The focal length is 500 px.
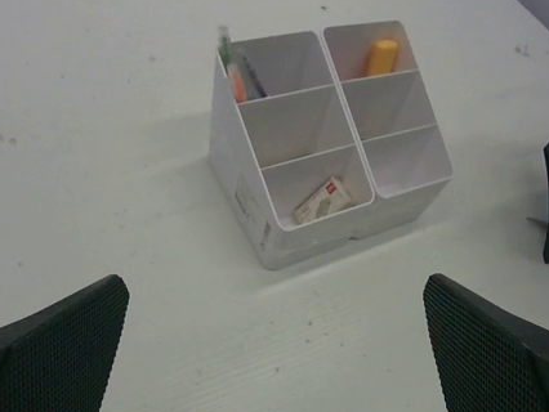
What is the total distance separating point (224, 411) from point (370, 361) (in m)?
0.128

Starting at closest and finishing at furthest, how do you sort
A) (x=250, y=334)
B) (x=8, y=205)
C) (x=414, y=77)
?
(x=250, y=334) → (x=8, y=205) → (x=414, y=77)

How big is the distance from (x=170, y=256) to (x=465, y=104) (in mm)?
428

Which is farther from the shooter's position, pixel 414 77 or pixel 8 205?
pixel 414 77

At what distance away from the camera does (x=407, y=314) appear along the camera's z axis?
1.463ft

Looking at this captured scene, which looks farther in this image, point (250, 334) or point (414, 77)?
point (414, 77)

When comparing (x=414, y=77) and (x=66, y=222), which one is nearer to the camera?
(x=66, y=222)

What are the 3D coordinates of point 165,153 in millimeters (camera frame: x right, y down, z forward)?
(-107, -51, 501)

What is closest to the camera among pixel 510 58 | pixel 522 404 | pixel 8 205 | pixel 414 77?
pixel 522 404

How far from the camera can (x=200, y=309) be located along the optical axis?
414 millimetres

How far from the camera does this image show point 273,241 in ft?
1.330

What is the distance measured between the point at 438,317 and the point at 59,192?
15.83 inches

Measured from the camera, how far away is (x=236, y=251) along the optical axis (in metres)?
0.452

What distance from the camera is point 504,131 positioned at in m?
0.623

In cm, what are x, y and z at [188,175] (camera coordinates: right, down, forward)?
(-8.2, -2.9, 49.1)

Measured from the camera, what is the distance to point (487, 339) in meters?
0.102

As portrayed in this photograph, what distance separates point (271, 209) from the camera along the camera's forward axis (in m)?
0.389

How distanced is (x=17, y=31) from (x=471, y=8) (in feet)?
2.093

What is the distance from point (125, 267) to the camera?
1.392 ft

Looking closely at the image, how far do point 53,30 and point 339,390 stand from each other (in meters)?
0.487

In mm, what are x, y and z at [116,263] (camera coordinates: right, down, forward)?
(-132, 48, 424)

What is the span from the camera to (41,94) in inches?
20.28

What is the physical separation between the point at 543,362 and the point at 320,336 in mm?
348
